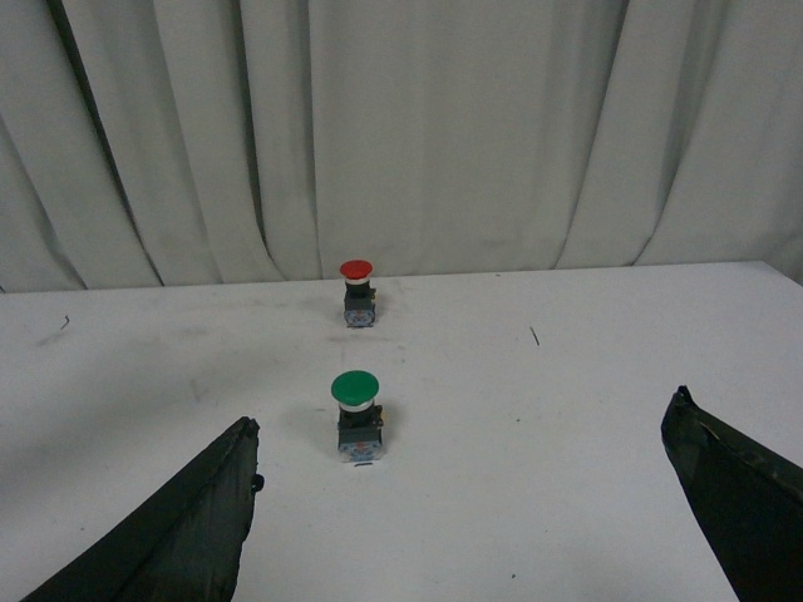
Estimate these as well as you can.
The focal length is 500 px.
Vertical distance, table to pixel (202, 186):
15.5 cm
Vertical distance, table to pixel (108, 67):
29.0 cm
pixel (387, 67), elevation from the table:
27.9 cm
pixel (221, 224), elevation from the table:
10.2 cm
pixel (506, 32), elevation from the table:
30.9 cm
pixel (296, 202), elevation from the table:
12.5 cm
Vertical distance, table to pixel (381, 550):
0.0 cm
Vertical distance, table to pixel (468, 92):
25.0 cm
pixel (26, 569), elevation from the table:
0.0 cm
